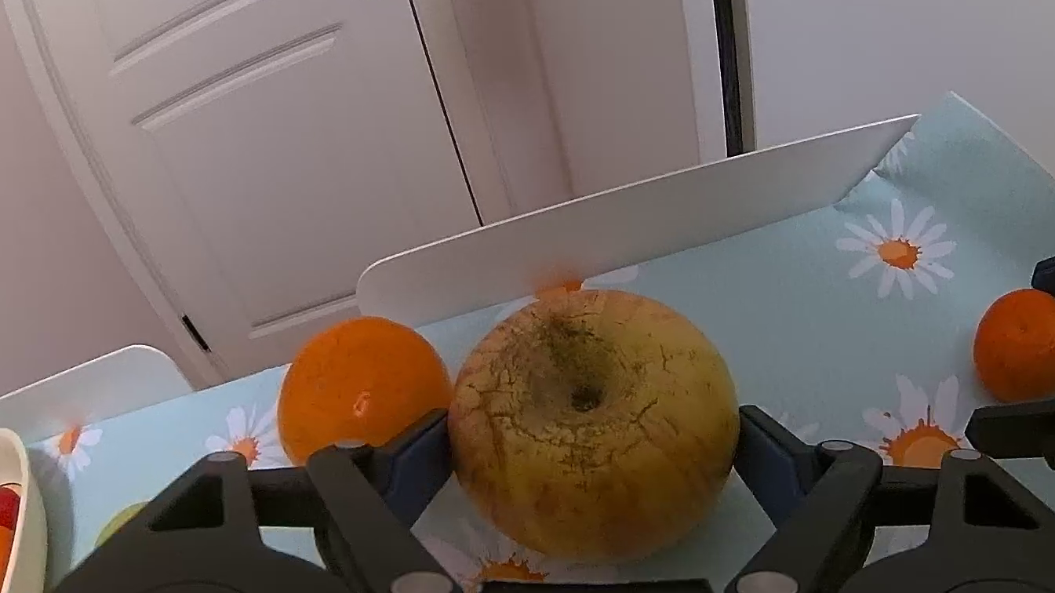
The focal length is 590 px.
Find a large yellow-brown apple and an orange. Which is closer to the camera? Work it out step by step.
Large yellow-brown apple: at (595, 409), depth ≈ 12.5 cm
Orange: at (365, 378), depth ≈ 16.4 cm
Depths: 12.5 < 16.4
Closer: large yellow-brown apple
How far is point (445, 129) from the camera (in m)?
1.068
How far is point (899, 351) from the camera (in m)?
0.190
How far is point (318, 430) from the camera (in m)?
0.158
